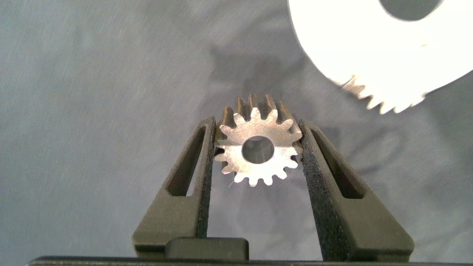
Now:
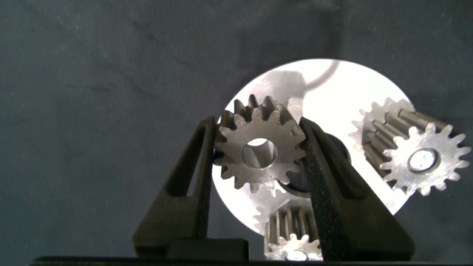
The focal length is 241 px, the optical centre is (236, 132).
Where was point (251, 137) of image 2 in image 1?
moved
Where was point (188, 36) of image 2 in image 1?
out of view
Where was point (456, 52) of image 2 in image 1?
out of view
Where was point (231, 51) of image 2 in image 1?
out of view
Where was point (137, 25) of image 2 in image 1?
out of view
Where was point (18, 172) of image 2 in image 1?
out of view
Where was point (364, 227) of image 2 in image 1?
on the gripper
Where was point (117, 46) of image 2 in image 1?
out of view
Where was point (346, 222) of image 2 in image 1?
on the gripper
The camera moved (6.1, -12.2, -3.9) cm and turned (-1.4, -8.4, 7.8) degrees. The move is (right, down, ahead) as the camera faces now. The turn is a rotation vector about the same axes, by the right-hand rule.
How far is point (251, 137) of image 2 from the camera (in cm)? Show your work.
Same point in image 1: it moved, so can't triangulate
Estimated depth ≈ 10.7 cm
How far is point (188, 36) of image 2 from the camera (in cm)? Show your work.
Same point in image 1: out of view, so can't triangulate
Estimated depth ≈ 14.5 cm
